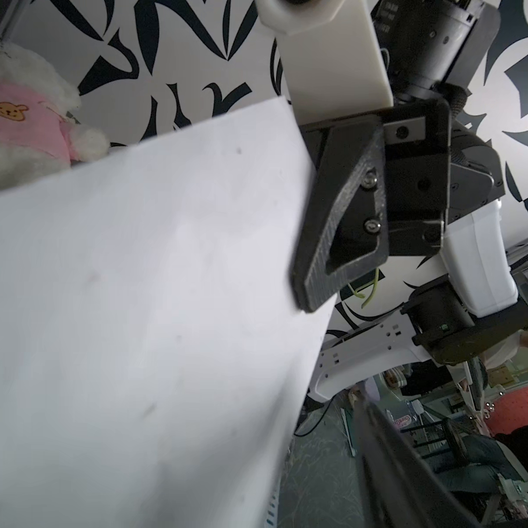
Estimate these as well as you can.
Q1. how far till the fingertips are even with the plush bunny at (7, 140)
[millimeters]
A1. The plush bunny at (7, 140) is 305 millimetres ahead.

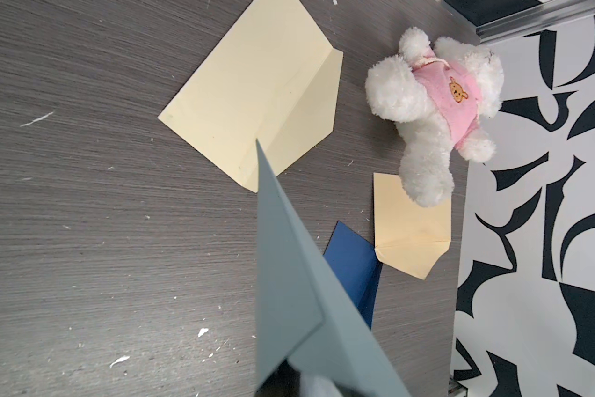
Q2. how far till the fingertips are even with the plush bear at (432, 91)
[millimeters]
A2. The plush bear at (432, 91) is 393 millimetres ahead.

